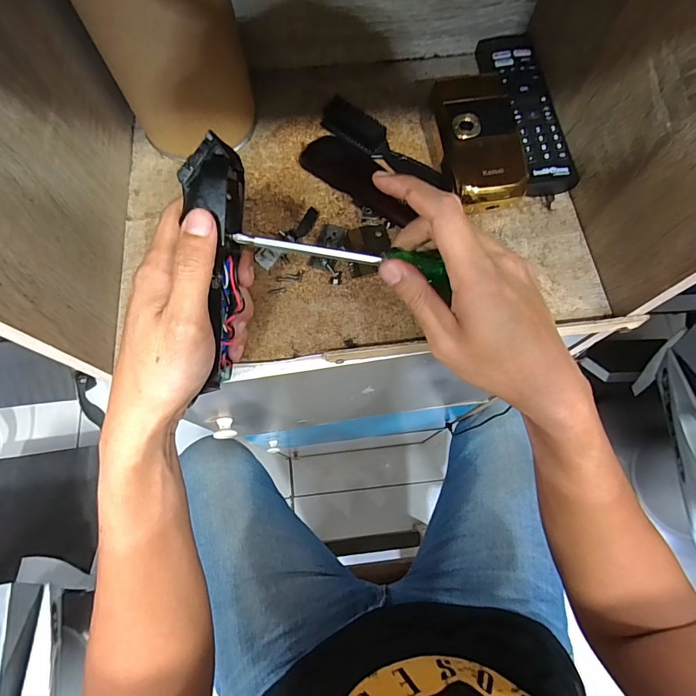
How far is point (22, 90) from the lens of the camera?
0.233 meters

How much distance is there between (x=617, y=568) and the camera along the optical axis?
30.2 centimetres

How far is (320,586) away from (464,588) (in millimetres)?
179

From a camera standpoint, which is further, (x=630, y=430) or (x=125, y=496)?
(x=630, y=430)

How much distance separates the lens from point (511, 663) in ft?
1.383

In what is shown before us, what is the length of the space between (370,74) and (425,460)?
941 mm

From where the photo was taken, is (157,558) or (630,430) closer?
(157,558)

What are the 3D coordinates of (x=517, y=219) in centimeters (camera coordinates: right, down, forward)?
(14.2, -10.7, 33.8)

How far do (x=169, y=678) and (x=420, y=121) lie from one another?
49.6 centimetres

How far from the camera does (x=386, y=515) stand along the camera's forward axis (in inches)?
66.56

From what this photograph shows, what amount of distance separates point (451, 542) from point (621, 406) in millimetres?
777

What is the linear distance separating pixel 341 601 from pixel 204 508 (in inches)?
9.25

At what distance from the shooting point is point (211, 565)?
53.7 centimetres

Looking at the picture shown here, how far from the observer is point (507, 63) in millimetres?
369

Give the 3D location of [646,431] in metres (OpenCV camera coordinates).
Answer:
(0.741, 0.207, 1.004)

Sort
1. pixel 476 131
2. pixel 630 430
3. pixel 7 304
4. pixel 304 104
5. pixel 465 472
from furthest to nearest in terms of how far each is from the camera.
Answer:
pixel 630 430
pixel 465 472
pixel 304 104
pixel 476 131
pixel 7 304

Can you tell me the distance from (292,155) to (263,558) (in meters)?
0.487

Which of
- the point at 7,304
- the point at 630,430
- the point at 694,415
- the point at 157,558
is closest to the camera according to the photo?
the point at 7,304

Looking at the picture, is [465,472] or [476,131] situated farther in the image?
[465,472]

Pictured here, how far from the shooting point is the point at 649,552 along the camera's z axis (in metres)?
0.304

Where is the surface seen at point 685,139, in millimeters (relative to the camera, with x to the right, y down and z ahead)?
(195, -121, 234)

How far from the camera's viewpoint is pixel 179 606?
0.296 metres

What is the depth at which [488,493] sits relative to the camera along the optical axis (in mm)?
576
